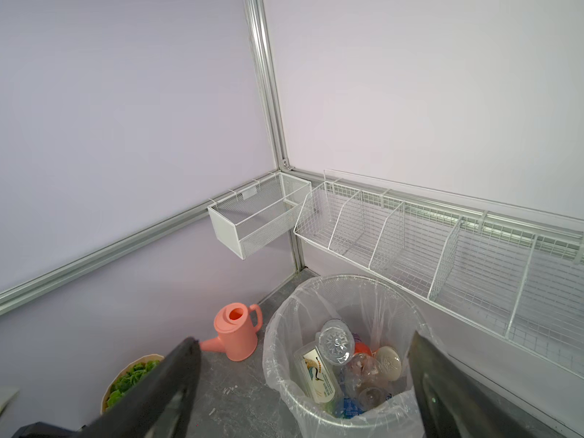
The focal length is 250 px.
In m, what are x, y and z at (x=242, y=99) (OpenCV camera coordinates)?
(-0.139, -0.317, 0.695)

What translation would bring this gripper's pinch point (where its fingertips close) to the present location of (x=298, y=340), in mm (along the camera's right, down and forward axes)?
(12, 189, 424)

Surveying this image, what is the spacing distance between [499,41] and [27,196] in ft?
2.698

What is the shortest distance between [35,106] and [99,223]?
22.6cm

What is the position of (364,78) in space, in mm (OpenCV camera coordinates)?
(153, -277, 501)

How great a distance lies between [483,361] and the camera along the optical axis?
22.34 inches

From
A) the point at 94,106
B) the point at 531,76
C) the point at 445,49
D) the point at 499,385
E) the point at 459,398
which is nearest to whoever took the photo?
the point at 459,398

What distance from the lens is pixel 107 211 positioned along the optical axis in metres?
0.567

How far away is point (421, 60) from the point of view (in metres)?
0.411

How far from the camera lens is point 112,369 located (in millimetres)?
662

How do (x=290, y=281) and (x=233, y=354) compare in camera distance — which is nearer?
(x=233, y=354)

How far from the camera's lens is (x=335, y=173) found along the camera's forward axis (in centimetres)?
67.7

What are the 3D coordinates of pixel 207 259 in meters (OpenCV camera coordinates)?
(-0.251, 0.113, 0.754)

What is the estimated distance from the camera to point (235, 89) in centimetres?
67.4

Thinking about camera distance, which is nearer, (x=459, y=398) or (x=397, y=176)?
(x=459, y=398)

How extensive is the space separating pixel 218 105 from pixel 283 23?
251 millimetres

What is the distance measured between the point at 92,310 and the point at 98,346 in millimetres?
95

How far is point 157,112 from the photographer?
574 millimetres

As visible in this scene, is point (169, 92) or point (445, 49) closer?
point (445, 49)

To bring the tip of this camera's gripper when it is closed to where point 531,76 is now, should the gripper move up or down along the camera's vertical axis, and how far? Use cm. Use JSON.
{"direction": "up", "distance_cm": 23.2}

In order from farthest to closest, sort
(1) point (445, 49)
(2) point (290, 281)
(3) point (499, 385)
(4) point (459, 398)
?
1. (2) point (290, 281)
2. (3) point (499, 385)
3. (1) point (445, 49)
4. (4) point (459, 398)

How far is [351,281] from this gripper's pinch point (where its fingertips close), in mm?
445

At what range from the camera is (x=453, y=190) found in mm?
459

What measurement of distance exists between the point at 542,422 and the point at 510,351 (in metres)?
0.135

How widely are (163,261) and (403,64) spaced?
2.287 ft

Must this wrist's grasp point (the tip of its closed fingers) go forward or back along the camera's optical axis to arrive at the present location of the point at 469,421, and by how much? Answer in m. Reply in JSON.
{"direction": "back", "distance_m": 0.036}

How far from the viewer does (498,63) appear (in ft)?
1.110
